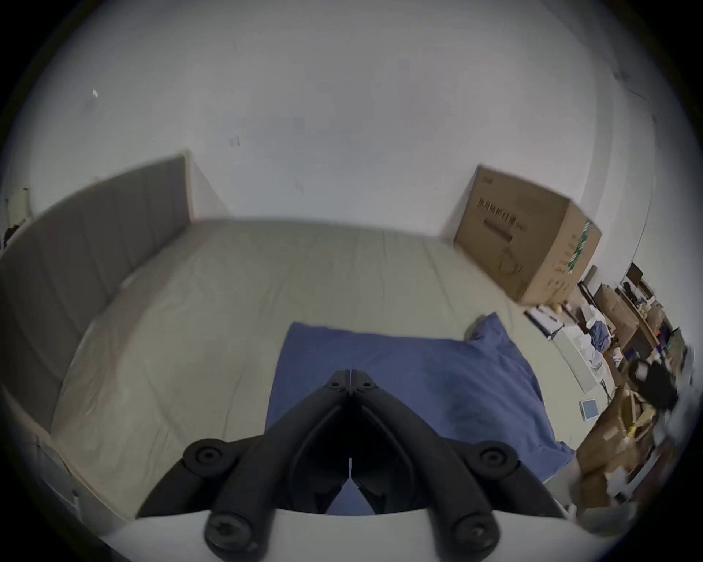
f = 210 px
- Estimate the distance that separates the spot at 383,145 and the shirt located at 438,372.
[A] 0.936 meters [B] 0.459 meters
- [A] 0.936 meters
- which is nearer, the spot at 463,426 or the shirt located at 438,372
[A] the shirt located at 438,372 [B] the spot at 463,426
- [B] the spot at 463,426
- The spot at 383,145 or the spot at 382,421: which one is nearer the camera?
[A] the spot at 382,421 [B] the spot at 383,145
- [A] the spot at 382,421
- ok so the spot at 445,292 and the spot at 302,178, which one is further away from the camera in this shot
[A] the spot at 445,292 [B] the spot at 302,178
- [B] the spot at 302,178
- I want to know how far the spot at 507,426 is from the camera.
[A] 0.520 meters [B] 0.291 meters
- [B] 0.291 meters
